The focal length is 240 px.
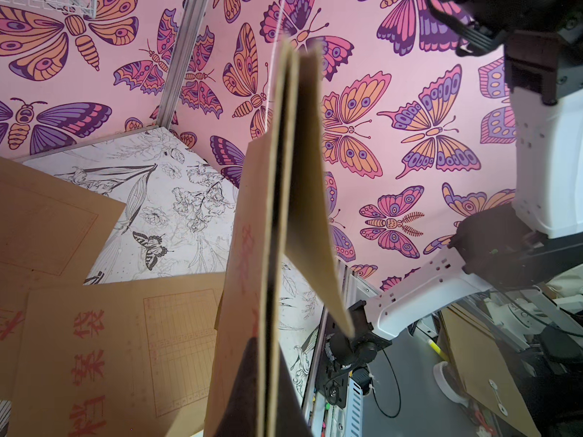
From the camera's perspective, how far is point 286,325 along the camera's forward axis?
0.567 meters

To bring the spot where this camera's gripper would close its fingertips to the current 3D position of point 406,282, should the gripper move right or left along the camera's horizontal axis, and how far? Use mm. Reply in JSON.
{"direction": "right", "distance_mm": 212}

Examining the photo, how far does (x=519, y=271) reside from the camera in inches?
14.37

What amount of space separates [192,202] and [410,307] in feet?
1.752

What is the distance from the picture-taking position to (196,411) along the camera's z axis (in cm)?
36.6

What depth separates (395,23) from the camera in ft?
1.812

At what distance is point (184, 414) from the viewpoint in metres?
0.353

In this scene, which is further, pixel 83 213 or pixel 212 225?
pixel 212 225

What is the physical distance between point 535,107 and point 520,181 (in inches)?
3.83

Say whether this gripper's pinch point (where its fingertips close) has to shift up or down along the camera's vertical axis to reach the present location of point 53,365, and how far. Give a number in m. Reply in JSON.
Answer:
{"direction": "down", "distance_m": 0.135}

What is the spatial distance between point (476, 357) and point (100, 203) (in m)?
1.119

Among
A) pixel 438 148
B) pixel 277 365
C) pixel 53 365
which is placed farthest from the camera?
pixel 438 148

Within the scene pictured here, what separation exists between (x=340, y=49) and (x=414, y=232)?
498 millimetres

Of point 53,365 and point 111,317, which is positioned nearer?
point 53,365

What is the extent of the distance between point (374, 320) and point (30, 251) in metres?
0.604

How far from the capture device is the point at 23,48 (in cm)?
35.6

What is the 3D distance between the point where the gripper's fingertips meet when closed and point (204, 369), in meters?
0.390

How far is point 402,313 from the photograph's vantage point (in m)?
0.466

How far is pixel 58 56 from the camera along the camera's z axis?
0.409 m

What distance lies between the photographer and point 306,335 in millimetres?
583

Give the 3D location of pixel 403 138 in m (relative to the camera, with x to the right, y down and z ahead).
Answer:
(0.273, -0.188, 0.646)

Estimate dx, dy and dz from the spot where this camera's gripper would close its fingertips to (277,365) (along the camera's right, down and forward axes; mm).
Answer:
(6, -7, -20)

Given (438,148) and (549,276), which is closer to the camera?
(549,276)

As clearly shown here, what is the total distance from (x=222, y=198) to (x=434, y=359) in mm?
788

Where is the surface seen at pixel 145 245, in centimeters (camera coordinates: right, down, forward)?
(-30.4, 5.3, 47.8)

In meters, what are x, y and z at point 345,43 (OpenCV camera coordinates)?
(0.123, -0.384, 0.588)

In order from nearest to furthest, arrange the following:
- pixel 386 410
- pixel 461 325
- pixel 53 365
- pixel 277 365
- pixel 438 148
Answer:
1. pixel 277 365
2. pixel 53 365
3. pixel 386 410
4. pixel 438 148
5. pixel 461 325
